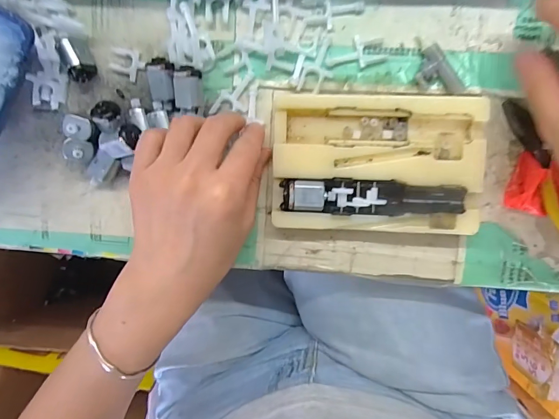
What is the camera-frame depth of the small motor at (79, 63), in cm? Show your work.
Edges: (64, 37), (84, 83)
True span across the view ≈ 3.5 cm
Apparent span = √((84 - 64)² + (83 - 37)²) = 50 px
Focal length ≈ 380 px
Distance = focal length · true span / apparent span = 380 · 3.5 / 50 = 26.6 cm
